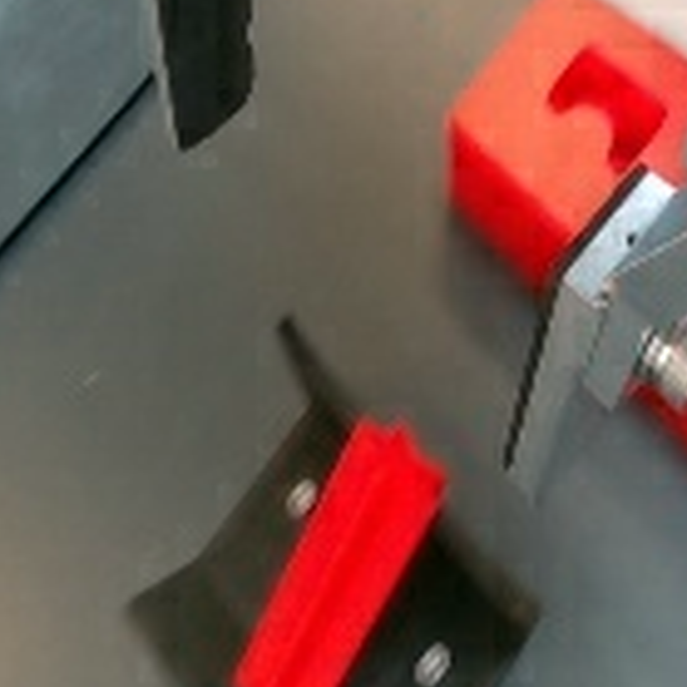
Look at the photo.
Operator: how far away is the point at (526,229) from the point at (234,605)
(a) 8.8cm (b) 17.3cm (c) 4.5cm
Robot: (b)
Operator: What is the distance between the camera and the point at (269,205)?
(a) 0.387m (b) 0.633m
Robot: (a)
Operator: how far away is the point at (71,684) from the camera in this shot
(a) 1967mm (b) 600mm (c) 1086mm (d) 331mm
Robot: (d)
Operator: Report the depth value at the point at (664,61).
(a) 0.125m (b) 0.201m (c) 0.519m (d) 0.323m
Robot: (d)
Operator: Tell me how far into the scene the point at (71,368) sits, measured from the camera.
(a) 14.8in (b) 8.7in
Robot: (a)
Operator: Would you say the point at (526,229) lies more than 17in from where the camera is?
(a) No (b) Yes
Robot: (a)
